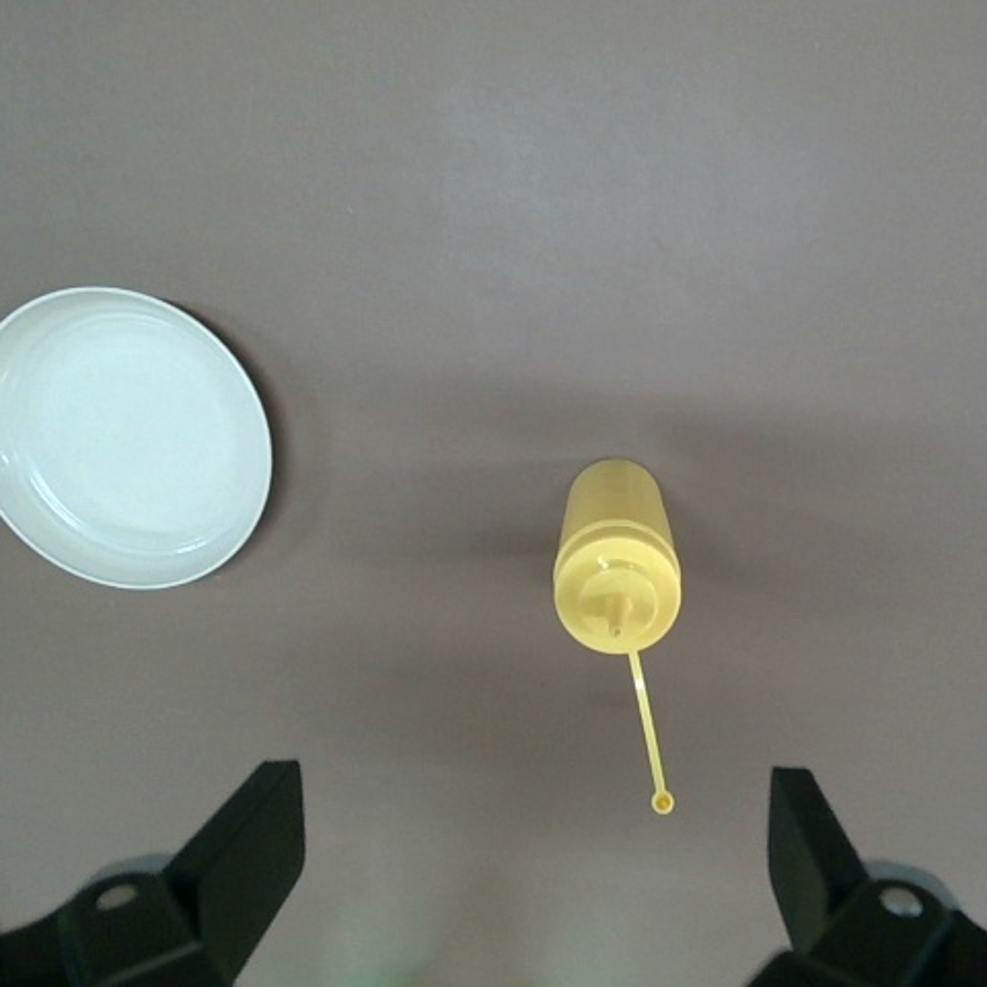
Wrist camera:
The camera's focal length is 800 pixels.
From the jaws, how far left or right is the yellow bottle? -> 0.022 metres right
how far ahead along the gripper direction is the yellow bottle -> 0.210 metres
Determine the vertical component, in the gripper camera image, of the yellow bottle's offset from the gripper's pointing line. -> 0.001 metres up
